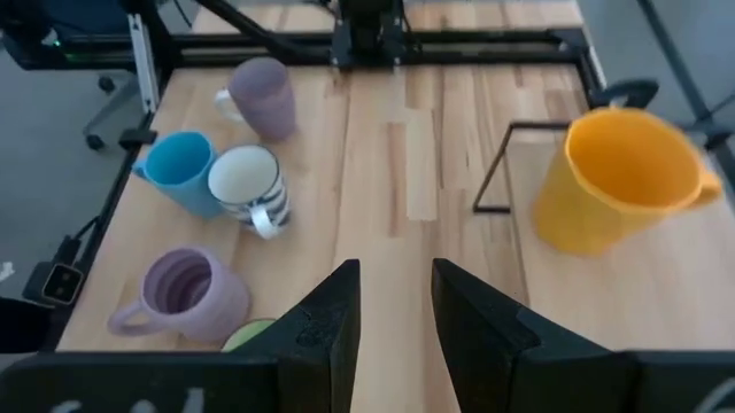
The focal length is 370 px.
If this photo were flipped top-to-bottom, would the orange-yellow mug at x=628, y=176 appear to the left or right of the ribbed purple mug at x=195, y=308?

right

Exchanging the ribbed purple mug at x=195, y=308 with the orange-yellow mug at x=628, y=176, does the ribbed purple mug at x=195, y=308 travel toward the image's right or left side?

right

